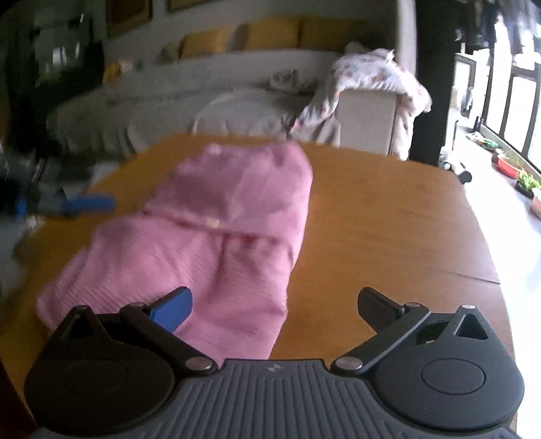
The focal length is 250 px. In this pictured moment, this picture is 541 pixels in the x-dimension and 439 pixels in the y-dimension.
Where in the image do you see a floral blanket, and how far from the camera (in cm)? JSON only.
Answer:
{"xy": [374, 76], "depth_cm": 71.8}

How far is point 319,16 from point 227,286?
5.920 ft

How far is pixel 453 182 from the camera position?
0.338 m

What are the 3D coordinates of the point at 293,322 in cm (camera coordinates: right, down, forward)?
(1.6, 7.2, 16.9)

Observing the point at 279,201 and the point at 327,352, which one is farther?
the point at 279,201

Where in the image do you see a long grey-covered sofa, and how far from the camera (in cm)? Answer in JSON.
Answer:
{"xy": [210, 100], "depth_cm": 120.5}

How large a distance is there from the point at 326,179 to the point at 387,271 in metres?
0.170

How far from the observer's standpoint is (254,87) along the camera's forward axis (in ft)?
4.799

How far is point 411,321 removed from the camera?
0.241ft

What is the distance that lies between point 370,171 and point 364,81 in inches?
22.35

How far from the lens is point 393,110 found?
78.3cm

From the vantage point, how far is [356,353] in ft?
0.192

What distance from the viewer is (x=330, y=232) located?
0.813 ft

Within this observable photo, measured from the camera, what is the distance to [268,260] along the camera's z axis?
16.9cm

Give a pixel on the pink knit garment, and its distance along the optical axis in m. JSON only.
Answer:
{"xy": [217, 236], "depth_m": 0.185}

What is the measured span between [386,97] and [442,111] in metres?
0.645

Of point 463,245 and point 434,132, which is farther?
point 434,132

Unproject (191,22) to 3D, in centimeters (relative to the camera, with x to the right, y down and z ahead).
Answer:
(-63.2, -159.0, 153.0)

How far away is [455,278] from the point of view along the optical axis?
18.7 centimetres

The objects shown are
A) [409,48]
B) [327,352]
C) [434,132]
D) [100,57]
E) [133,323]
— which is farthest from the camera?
[100,57]

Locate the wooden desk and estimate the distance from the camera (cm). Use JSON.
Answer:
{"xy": [391, 219], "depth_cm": 26.1}
